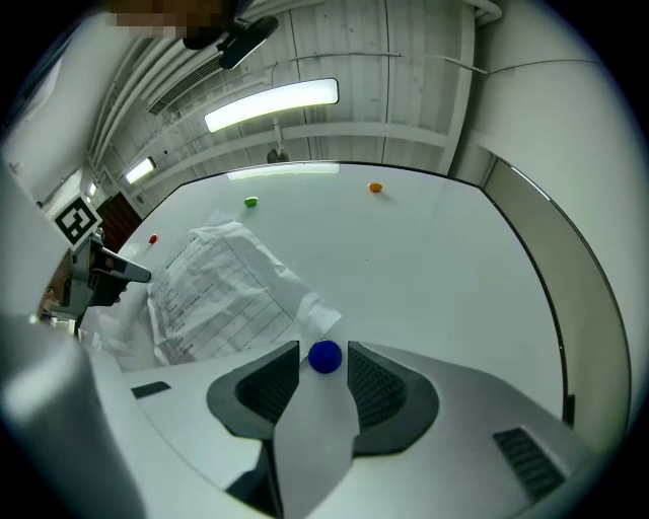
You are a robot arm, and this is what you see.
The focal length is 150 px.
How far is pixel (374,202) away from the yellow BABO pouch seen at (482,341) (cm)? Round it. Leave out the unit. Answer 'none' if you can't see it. none
